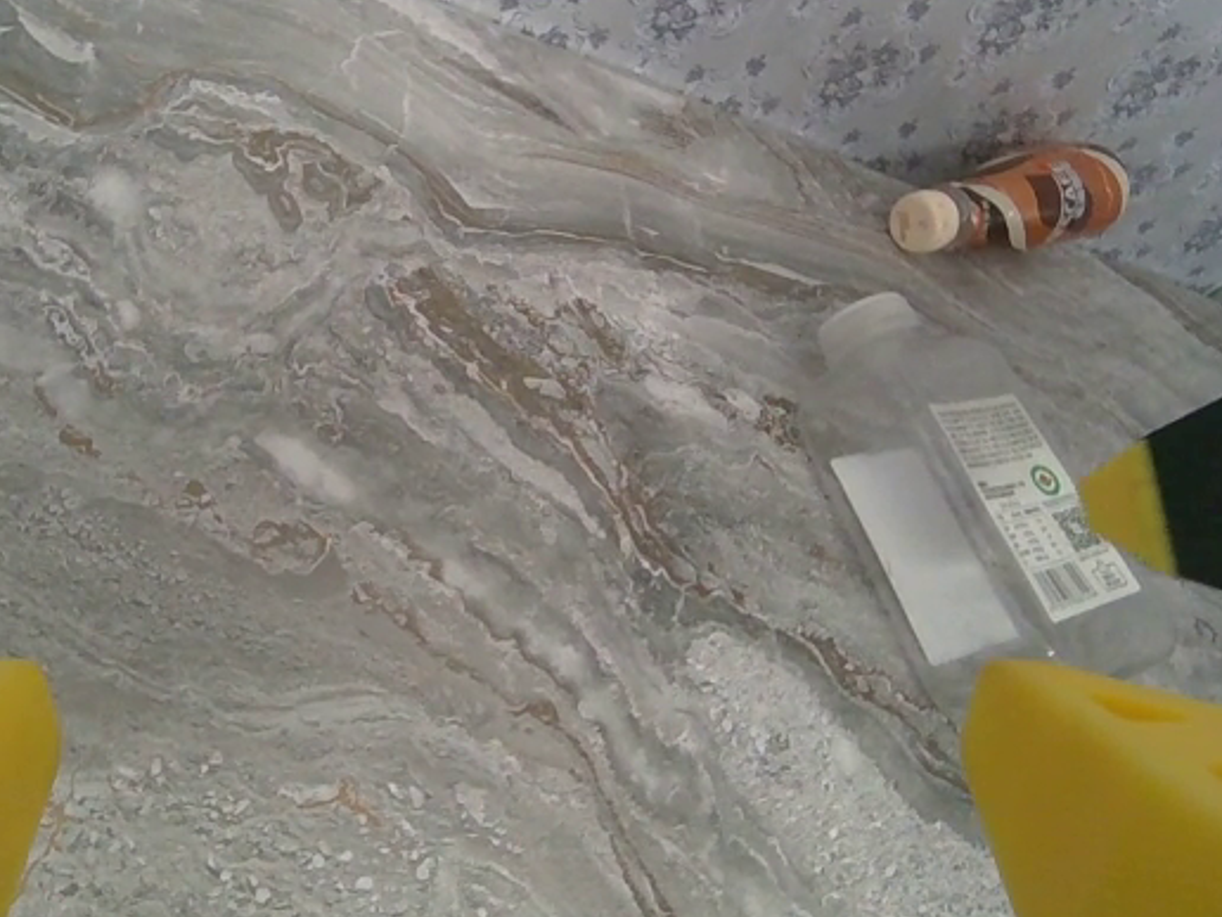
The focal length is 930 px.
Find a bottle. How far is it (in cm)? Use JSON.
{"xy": [1033, 197], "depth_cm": 50.5}
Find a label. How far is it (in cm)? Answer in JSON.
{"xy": [991, 456], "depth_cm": 43.5}
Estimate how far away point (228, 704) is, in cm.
23.1
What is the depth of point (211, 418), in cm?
27.1
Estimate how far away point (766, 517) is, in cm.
34.9
